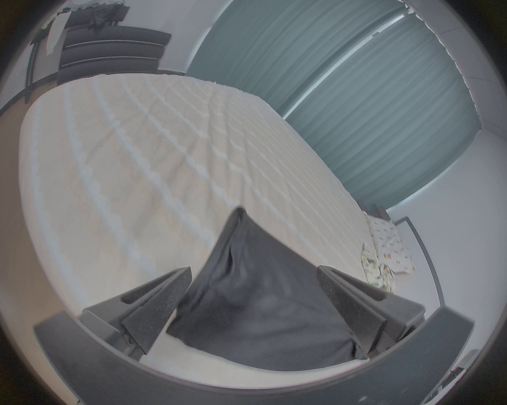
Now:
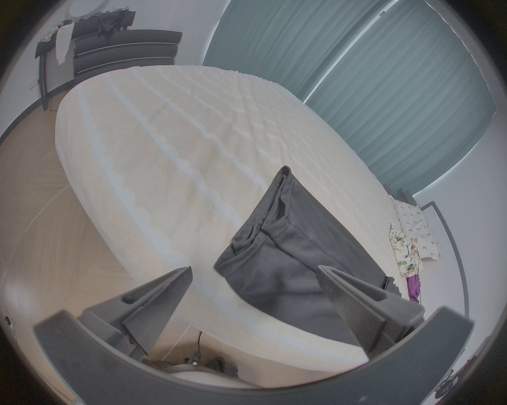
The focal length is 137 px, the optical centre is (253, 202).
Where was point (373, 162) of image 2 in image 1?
[349, 179]
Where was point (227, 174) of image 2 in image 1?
[167, 231]
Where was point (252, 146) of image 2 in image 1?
[205, 185]
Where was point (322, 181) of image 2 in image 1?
[289, 218]
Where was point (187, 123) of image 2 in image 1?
[130, 159]
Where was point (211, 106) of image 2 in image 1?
[167, 131]
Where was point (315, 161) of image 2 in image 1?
[285, 192]
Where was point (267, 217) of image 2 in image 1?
[209, 286]
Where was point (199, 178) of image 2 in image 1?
[131, 242]
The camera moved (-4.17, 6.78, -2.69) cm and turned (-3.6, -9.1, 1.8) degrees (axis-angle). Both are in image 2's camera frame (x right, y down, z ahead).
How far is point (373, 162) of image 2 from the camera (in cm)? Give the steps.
In image 1: (349, 179)
Lens distortion: too large to triangulate
Estimated depth ≈ 125.8 cm
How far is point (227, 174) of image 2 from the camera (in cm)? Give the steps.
In image 1: (167, 231)
Lens distortion: too large to triangulate
Estimated depth ≈ 19.0 cm
